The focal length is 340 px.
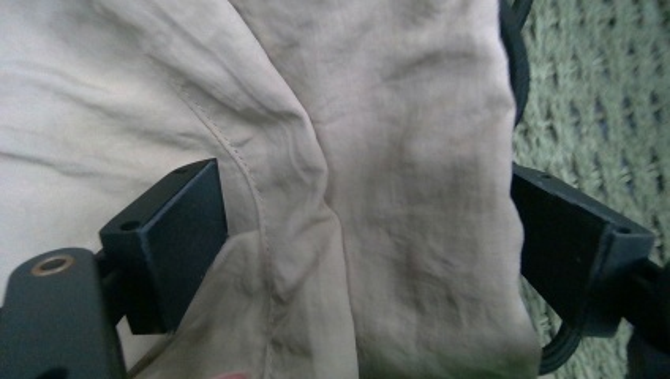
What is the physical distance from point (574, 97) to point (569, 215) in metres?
0.080

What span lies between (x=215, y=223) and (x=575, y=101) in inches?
5.35

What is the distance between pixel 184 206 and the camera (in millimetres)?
78

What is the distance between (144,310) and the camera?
0.226 ft

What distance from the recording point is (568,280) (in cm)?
7.4

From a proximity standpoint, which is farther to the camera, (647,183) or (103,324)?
(647,183)

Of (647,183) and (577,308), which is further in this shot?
(647,183)

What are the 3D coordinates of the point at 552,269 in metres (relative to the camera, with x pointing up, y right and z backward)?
(-0.018, 0.050, -0.078)

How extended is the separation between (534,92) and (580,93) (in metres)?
0.018

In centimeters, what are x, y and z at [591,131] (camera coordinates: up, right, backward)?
(2.2, 9.7, -12.9)

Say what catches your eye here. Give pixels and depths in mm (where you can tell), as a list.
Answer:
- basket (601, 101): 129 mm
- beige cloth (380, 119)

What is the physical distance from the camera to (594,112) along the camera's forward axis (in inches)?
5.11

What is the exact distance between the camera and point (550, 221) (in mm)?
78

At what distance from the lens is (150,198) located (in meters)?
0.075

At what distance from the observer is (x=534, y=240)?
83mm

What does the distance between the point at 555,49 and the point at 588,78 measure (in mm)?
17

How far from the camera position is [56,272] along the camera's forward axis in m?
0.063
